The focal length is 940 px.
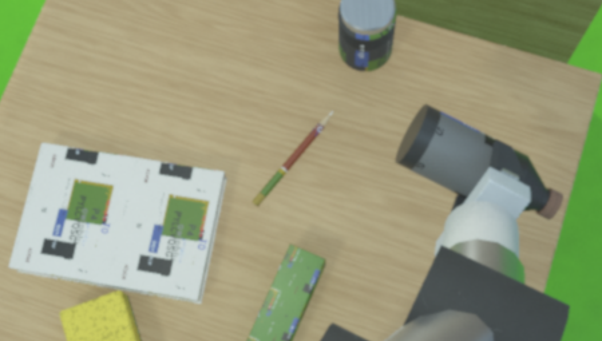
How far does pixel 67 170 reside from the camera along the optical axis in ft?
3.65

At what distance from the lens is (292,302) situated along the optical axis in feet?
3.45

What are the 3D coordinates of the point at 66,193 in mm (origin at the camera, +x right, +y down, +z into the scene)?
(-277, 27, 1105)

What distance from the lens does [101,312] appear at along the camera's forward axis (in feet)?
3.47

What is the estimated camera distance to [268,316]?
1.05m

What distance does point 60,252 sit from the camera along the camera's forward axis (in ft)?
3.56

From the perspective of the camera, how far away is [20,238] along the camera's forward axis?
1092mm

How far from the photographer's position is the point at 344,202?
1118 millimetres

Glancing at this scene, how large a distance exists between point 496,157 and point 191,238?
0.38 metres

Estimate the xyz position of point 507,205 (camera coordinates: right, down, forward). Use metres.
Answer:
(0.185, 0.031, 0.842)

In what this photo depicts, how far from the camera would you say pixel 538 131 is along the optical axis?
3.712 ft

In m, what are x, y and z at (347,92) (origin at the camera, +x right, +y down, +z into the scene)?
(0.057, -0.096, 1.156)

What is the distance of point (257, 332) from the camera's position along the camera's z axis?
1043 mm

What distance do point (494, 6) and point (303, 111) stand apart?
0.56 meters
